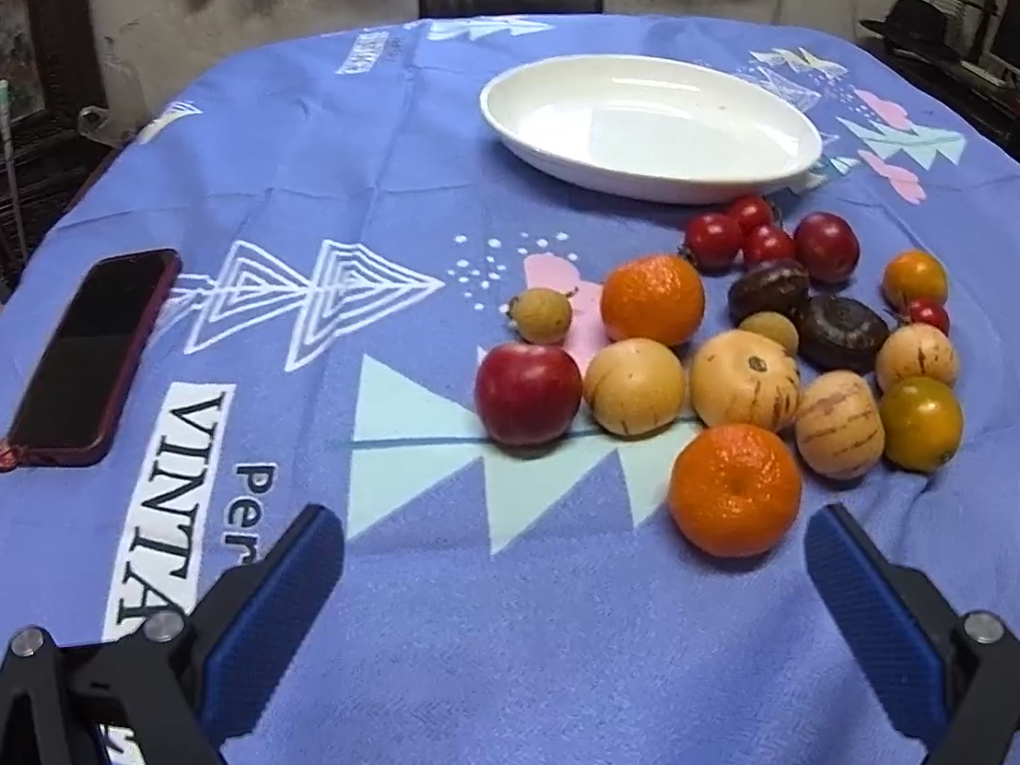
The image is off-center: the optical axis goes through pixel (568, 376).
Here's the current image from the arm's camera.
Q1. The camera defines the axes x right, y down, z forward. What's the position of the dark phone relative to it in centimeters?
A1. (-26.3, -3.4, 26.0)

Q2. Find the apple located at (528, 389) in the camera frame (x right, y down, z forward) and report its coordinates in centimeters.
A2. (-1.5, 1.6, 19.5)

